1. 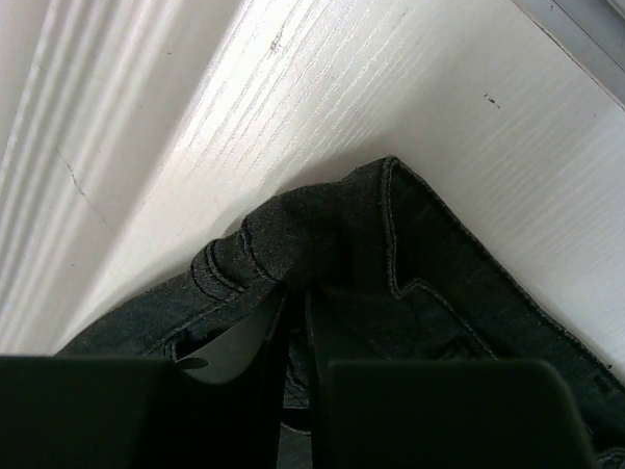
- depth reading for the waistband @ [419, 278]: 5.8 inches.
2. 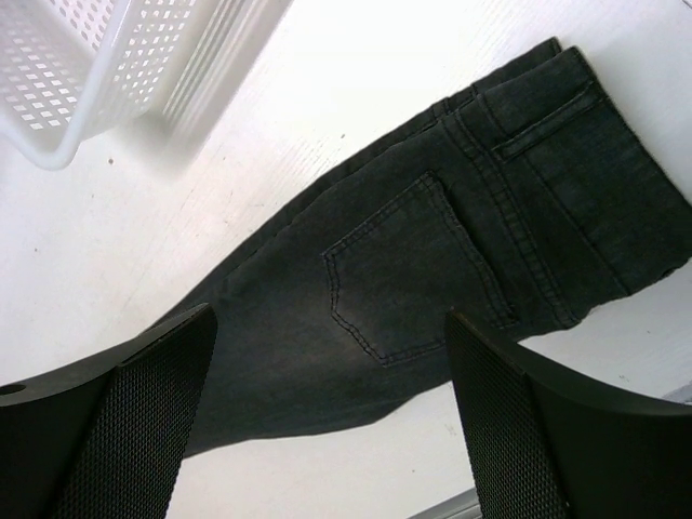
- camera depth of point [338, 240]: 12.7 inches.
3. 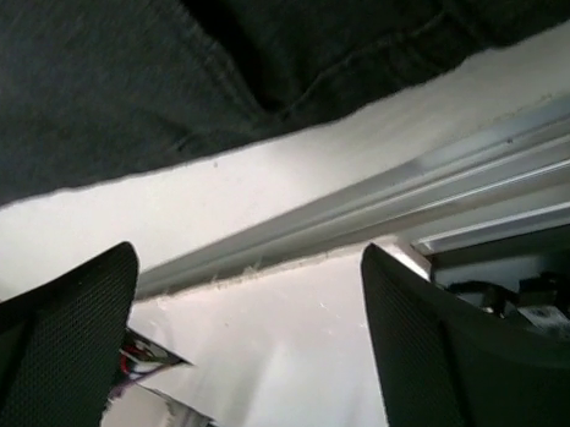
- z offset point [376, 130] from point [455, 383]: 3.5 inches.
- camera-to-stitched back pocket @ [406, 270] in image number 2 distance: 12.0 inches.
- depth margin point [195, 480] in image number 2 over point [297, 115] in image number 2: 8.8 inches.
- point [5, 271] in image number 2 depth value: 23.1 inches.
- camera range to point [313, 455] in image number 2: 17.8 inches.
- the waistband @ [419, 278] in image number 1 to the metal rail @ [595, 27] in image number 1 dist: 3.6 inches.
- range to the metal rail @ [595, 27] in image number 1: 4.5 inches.
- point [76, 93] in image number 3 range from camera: 7.5 inches.
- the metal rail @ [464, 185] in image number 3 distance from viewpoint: 7.2 inches.
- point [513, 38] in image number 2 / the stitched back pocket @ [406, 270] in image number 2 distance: 6.6 inches.
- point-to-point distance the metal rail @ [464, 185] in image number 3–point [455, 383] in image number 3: 4.7 inches.
